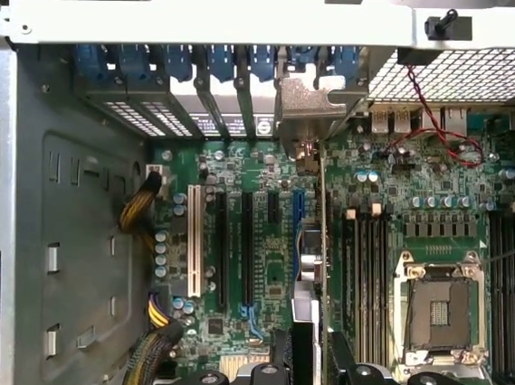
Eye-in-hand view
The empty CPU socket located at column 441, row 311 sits 0.291 metres from the camera.
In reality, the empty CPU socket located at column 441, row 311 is 0.052 metres wide.
